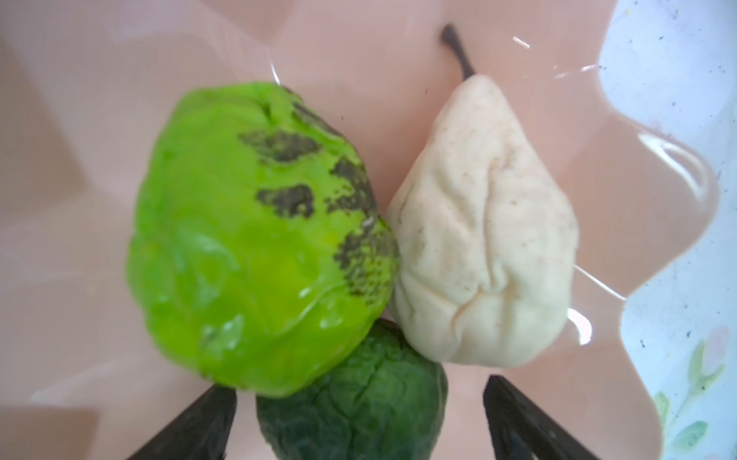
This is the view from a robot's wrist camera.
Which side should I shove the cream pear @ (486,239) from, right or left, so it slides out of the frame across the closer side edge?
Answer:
left
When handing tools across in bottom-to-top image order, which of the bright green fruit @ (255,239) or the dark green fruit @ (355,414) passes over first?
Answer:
the dark green fruit
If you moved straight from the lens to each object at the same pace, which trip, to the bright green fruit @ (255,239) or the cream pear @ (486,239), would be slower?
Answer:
the cream pear
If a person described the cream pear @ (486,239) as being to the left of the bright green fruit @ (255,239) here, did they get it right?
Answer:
no
